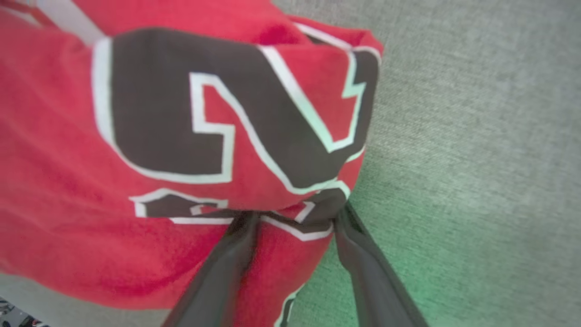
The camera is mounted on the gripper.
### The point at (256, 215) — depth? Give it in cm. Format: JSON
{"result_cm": 9.1}

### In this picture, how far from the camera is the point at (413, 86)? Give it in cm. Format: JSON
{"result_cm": 8.4}

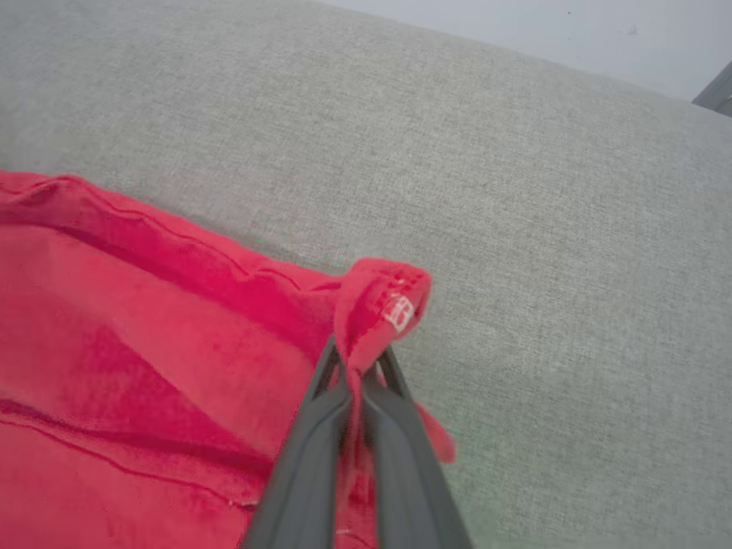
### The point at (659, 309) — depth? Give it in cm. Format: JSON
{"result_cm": 20.9}

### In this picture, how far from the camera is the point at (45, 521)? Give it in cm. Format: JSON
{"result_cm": 14.7}

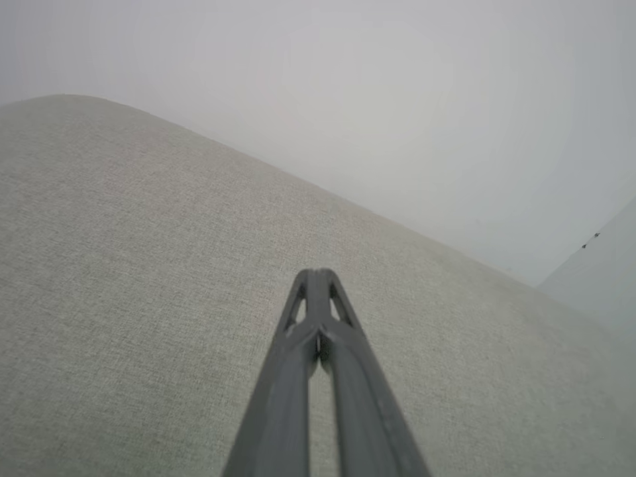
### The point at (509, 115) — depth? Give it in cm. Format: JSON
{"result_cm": 59.2}

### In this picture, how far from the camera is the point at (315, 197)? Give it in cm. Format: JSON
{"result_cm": 45.3}

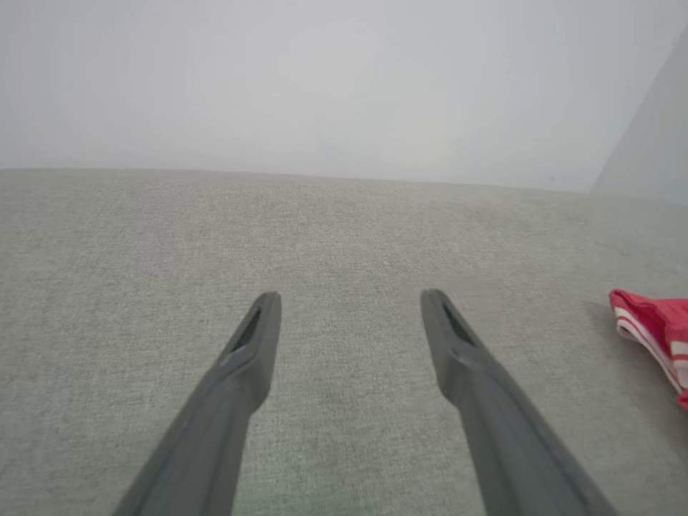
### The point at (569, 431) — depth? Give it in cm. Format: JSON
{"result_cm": 17.3}

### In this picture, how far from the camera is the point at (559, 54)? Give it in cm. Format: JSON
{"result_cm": 51.5}

